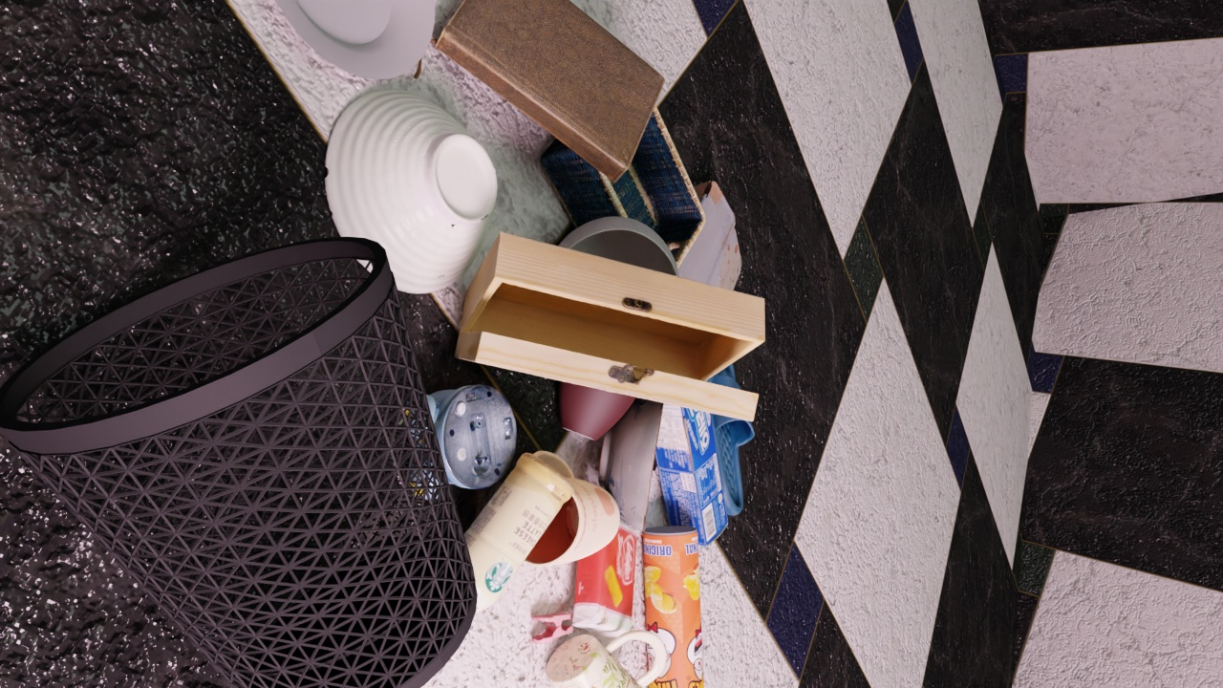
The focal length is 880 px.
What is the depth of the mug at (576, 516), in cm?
84.5
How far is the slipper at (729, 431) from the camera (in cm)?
111.4
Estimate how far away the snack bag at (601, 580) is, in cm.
90.5
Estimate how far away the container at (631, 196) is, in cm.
96.7
